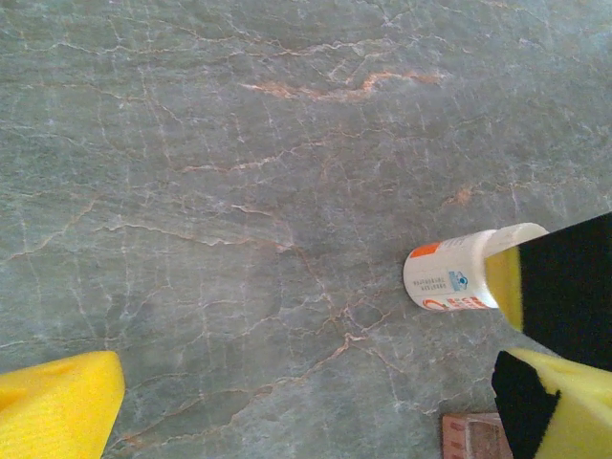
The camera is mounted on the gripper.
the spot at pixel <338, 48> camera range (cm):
27.2
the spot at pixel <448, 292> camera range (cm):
21.9
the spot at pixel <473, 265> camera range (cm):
19.9
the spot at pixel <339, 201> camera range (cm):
24.5
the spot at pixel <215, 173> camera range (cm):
21.3
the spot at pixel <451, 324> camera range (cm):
26.3
